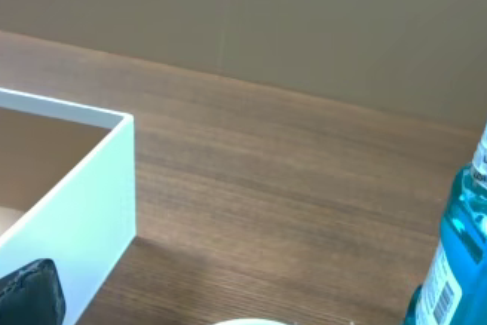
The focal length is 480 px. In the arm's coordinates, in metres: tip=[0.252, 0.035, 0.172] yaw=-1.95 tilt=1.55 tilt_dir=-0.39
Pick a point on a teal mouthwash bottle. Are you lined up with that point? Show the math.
Teal mouthwash bottle: at (483, 260)
Going straight down, the gripper lands: below the image
Offset right in the image ≈ 0.092 m
Offset up in the image ≈ 0.096 m
Image right, in the arm's axes = (cos(yaw), sin(yaw)) = (cos(-1.95), sin(-1.95)) = (-0.370, -0.929)
Image up, in the arm's axes = (-sin(yaw), cos(yaw)) = (0.929, -0.370)
Move = offset right * image right + offset up * image up = 0.092 * (-0.370, -0.929) + 0.096 * (0.929, -0.370) = (0.055, -0.121) m
Target = tip + move = (0.252, 0.035) + (0.055, -0.121) = (0.307, -0.086) m
Length of the move = sqrt(0.055^2 + (-0.121)^2) = 0.133 m
Lined up (within 0.02 m)? 0.133 >= 0.02, so no
